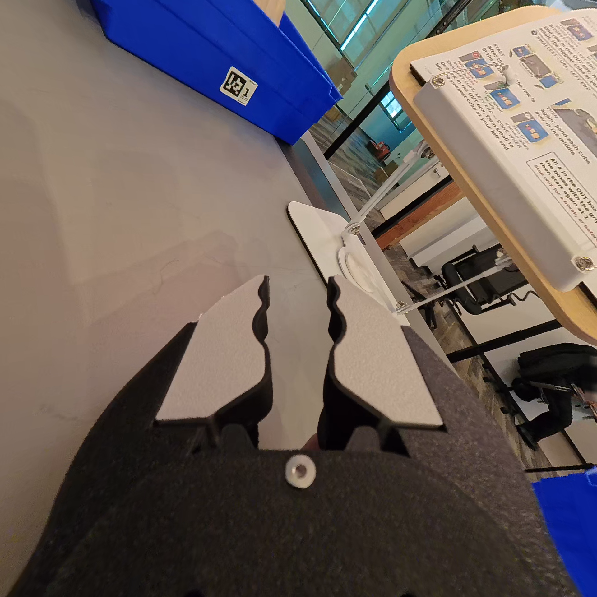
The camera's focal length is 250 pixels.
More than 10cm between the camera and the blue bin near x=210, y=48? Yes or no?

yes

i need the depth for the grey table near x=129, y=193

16.6cm

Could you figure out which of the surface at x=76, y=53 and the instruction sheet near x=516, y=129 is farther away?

the instruction sheet near x=516, y=129

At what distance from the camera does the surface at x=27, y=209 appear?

12.2cm

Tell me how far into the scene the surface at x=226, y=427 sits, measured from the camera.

5.9cm

